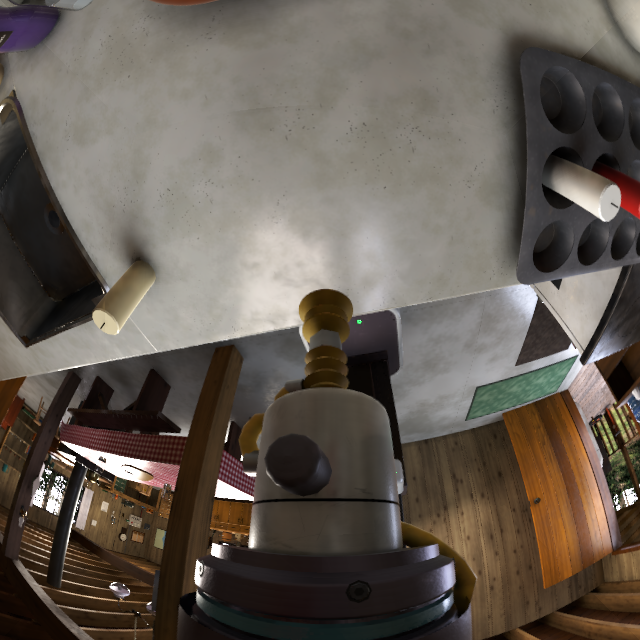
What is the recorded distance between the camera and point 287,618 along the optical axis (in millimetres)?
24

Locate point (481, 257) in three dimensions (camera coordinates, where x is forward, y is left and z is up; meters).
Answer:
(0.277, -0.190, 0.073)

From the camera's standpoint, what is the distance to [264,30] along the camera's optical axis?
0.431 ft

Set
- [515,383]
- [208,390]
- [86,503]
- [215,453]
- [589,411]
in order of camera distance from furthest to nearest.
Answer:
[86,503], [589,411], [515,383], [208,390], [215,453]

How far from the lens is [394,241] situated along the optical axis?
271 millimetres

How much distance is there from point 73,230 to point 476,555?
3.299 metres

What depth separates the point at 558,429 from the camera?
1.978m

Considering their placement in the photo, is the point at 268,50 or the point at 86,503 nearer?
the point at 268,50

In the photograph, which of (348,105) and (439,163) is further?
(439,163)

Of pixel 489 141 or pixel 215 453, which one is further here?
pixel 215 453

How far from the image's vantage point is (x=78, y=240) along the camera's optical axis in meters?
0.252

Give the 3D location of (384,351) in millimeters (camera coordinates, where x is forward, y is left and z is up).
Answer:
(1346, -325, -159)

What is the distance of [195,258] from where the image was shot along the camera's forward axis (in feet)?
0.934

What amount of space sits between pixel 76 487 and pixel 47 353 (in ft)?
9.863

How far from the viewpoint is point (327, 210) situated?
0.251 metres

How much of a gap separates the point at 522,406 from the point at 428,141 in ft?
10.703

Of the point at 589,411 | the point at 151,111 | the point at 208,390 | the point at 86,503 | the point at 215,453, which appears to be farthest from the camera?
the point at 86,503

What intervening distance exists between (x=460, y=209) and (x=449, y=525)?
2.976 meters

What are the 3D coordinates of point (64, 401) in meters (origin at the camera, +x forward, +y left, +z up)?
(1.877, 2.666, -0.850)

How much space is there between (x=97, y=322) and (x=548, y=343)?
258.2 centimetres

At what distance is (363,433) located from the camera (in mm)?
63

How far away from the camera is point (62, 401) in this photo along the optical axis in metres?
1.852

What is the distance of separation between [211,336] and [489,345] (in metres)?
1.920
